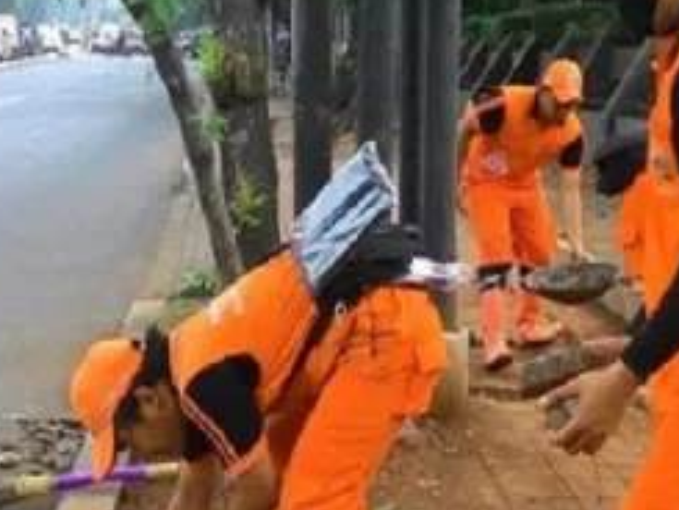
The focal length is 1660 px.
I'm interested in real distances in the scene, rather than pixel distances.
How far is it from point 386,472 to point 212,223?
121 cm

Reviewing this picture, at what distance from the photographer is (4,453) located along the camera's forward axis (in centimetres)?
636

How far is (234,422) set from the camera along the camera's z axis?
322cm

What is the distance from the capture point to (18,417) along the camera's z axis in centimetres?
702

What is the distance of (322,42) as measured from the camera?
5.88 m

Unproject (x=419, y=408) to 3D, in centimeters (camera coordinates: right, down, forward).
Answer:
(17, 33, 352)

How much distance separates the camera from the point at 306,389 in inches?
139

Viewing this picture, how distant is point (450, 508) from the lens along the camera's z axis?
5276 mm

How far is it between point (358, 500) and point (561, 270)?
176 inches

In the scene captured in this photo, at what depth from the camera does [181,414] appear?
3.37 metres

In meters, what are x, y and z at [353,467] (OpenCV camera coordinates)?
(0.03, 0.44, 3.43)

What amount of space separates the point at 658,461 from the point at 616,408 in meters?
0.12

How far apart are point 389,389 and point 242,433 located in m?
0.37

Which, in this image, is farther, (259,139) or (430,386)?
(259,139)

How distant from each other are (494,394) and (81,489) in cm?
221

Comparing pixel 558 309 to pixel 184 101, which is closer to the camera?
pixel 184 101

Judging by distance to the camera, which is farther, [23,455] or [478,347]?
[478,347]

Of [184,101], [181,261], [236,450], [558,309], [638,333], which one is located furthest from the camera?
[181,261]

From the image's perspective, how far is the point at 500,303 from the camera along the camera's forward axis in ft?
24.9

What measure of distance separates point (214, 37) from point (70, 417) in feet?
6.37

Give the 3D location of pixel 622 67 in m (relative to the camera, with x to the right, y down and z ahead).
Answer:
(3.09, -2.05, 18.13)

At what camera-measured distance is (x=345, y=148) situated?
1868 centimetres

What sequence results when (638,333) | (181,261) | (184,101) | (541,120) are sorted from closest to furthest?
1. (638,333)
2. (184,101)
3. (541,120)
4. (181,261)
